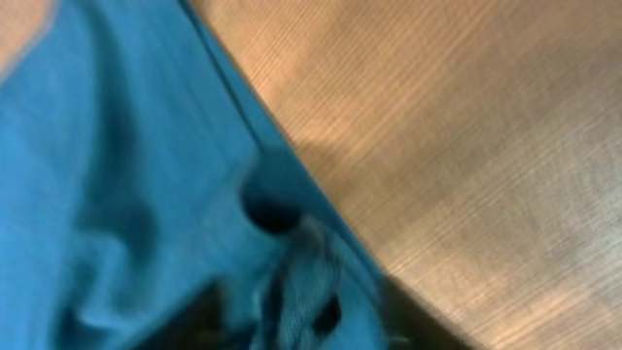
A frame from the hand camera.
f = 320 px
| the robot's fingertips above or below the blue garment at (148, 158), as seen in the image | below |
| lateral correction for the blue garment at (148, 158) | left |
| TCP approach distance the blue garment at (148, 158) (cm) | 9.0 |
